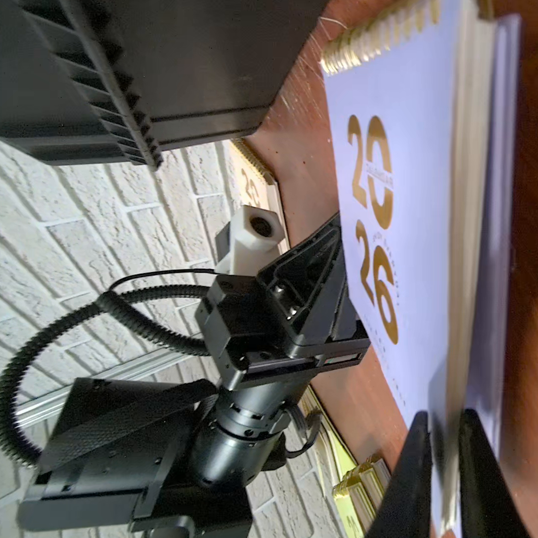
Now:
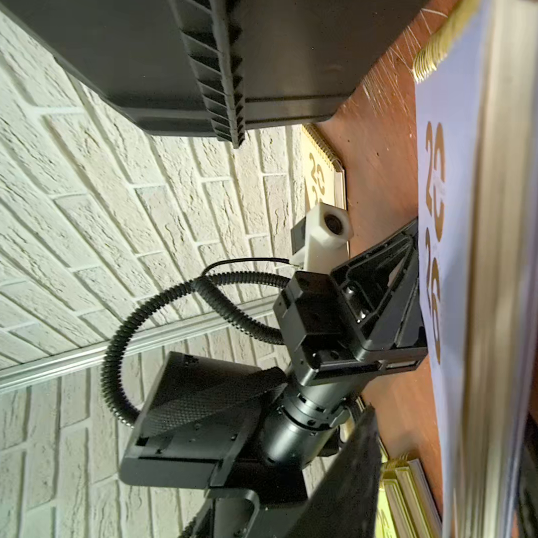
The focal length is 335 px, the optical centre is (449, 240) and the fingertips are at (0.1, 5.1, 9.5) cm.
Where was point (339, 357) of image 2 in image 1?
[270, 357]
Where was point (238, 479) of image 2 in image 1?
[168, 506]
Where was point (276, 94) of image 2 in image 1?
[187, 110]
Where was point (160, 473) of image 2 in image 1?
[70, 512]
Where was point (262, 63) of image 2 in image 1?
[163, 80]
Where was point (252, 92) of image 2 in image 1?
[156, 110]
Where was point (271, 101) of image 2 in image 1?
[184, 118]
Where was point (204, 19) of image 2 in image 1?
[73, 40]
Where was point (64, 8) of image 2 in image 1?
out of view
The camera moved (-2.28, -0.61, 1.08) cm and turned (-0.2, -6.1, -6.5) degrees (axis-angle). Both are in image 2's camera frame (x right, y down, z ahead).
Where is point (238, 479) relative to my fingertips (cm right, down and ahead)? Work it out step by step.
Same point in image 1: (168, 506)
Lens distortion: small, but non-square pixels can throw off triangulation
Depth ≈ 22.5 cm
Right of the camera ≈ -14.2 cm
Down from the camera ≈ 15.0 cm
From the fingertips = (right, down, depth) - fingertips = (-14.2, 15.0, 22.5) - (0.1, 5.1, 9.5) = (-14.3, 9.9, 13.0) cm
Between the fingers? no
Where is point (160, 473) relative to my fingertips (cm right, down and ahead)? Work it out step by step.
Same point in image 1: (70, 512)
Lens distortion: small, but non-square pixels can throw off triangulation
Depth ≈ 20.1 cm
Right of the camera ≈ -17.4 cm
Down from the camera ≈ 13.1 cm
From the fingertips = (right, down, depth) - fingertips = (-17.4, 13.1, 20.1) - (0.1, 5.1, 9.5) = (-17.5, 8.0, 10.6) cm
Between the fingers? no
